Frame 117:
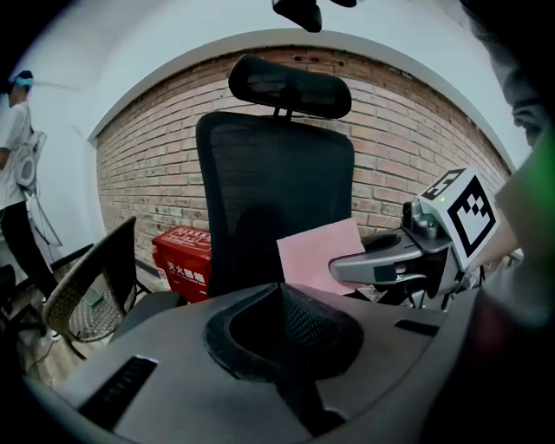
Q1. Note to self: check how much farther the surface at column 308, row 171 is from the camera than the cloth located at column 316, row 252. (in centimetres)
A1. 22.1 cm

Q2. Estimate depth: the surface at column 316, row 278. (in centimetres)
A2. 16.1 cm

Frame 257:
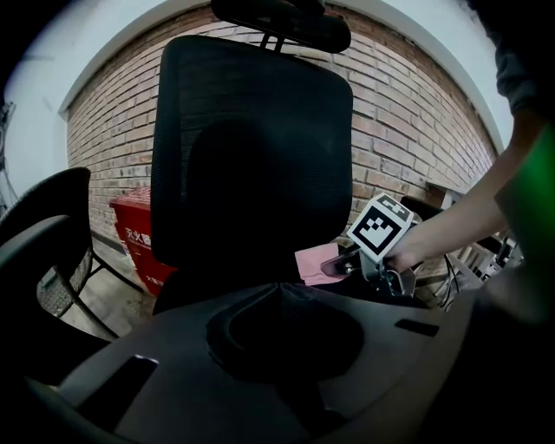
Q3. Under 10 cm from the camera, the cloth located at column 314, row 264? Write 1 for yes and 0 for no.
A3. 0

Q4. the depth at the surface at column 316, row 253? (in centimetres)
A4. 29.7 cm

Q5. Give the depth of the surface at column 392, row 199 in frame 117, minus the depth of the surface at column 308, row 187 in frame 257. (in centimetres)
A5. 18.2 cm

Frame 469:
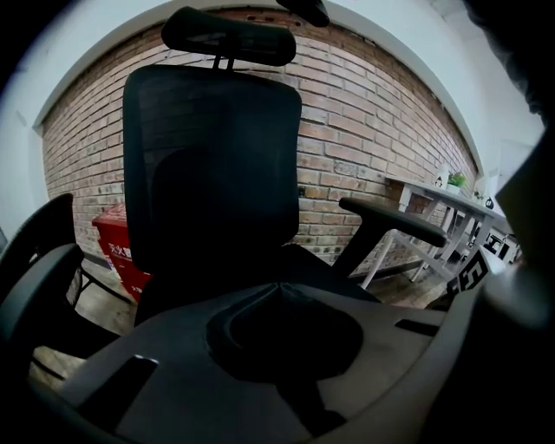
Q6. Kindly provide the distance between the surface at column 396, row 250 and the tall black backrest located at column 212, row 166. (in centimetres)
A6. 121.0 cm

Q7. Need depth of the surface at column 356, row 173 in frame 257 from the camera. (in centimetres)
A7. 42.0 cm

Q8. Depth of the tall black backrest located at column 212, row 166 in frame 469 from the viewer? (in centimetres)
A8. 27.9 cm

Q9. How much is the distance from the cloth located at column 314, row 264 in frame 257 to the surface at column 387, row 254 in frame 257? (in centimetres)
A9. 16.6 cm

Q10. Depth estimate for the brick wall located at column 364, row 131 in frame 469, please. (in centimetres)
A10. 44.1 cm

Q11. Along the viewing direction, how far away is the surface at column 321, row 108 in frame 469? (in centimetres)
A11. 39.7 cm

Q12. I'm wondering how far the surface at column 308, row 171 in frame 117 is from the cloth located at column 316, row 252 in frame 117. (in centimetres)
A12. 29.6 cm

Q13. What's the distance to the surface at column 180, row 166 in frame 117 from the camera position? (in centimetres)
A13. 56.7 cm

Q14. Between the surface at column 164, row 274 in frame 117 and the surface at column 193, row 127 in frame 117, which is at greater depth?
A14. the surface at column 164, row 274 in frame 117

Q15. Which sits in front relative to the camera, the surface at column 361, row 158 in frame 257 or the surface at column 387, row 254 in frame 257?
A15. the surface at column 387, row 254 in frame 257

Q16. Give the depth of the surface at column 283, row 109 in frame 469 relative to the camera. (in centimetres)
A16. 34.0 cm

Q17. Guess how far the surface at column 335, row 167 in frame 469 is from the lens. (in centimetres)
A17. 49.6 cm

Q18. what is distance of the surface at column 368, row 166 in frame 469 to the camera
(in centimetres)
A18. 50.7 cm

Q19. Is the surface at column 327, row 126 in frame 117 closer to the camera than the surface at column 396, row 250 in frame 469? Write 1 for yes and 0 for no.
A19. 1

